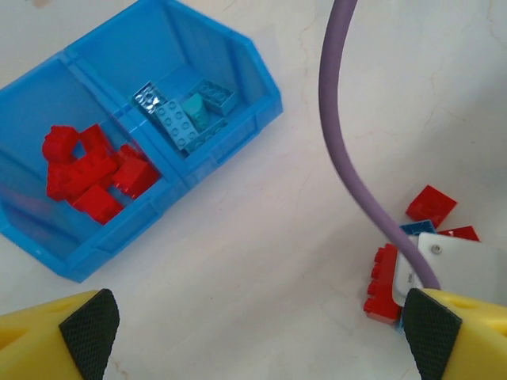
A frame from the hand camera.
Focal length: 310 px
<question>Which side of the small red plastic brick near column 432, row 205 would you tap to send it toward the middle of the picture, right or left?</question>
<answer>Right.</answer>
<question>Would pulling the small red plastic brick near column 432, row 205 to the right bring it closer to the centre of the photo?</question>
<answer>No.</answer>
